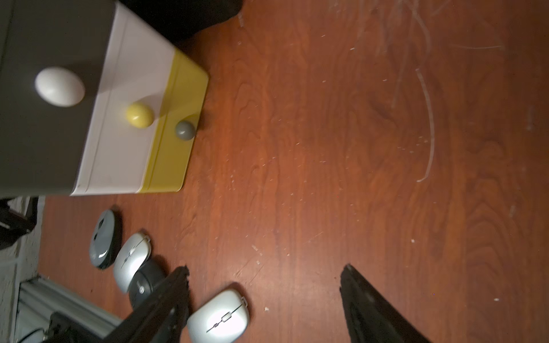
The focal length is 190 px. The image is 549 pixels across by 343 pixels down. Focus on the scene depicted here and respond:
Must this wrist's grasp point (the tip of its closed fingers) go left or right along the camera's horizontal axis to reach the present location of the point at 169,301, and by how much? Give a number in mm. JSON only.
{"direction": "left", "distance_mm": 39}

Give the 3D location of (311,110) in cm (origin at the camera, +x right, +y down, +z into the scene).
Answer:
(6.0, -7.2, 25.3)

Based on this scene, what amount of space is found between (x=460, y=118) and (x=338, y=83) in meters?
0.126

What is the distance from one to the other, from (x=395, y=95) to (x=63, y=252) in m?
0.721

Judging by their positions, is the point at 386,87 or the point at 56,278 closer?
the point at 386,87

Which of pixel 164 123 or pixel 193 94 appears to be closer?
pixel 164 123

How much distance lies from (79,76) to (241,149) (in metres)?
0.184

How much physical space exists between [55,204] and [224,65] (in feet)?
1.797

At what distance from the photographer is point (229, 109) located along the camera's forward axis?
303 millimetres

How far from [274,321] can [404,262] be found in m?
0.171

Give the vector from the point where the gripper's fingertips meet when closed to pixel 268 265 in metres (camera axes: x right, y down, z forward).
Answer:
(0.003, 0.071, 0.165)

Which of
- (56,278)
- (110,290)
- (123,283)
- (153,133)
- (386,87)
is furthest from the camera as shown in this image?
(56,278)

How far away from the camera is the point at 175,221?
330 millimetres

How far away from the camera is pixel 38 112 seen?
16.5cm

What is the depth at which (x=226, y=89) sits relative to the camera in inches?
12.13

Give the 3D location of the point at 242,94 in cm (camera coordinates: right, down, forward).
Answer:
(-3.5, -10.7, 29.6)

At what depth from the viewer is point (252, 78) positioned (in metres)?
0.291

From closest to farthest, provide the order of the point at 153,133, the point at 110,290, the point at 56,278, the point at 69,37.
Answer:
the point at 69,37 → the point at 153,133 → the point at 110,290 → the point at 56,278

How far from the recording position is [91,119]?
0.196 metres

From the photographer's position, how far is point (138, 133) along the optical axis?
238 mm

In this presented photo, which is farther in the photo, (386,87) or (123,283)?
(123,283)

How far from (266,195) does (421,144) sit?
0.612 feet

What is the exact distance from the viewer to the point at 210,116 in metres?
0.316

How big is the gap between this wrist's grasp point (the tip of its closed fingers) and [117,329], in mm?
59

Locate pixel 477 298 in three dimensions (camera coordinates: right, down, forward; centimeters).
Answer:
(19.8, 11.3, 17.9)

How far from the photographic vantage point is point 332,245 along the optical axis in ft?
0.756

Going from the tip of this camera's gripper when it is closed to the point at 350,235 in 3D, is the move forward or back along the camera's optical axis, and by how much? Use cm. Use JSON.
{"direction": "forward", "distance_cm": 12.9}
